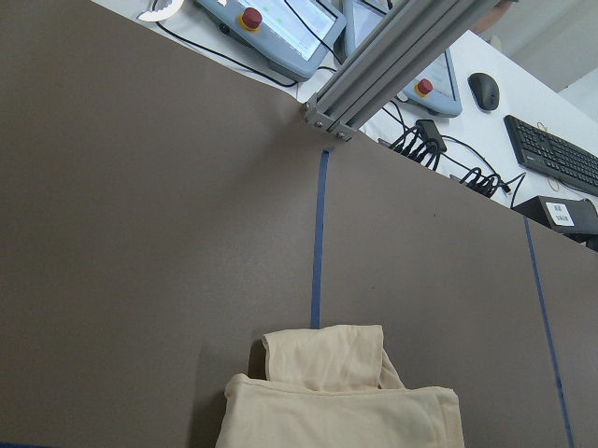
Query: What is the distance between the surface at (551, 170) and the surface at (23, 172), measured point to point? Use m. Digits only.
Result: 1.084
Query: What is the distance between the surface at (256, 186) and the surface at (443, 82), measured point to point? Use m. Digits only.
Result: 0.633
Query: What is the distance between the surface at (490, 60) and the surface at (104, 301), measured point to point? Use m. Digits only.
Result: 1.181
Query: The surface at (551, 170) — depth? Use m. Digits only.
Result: 1.041
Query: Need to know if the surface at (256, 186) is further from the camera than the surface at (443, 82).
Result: No
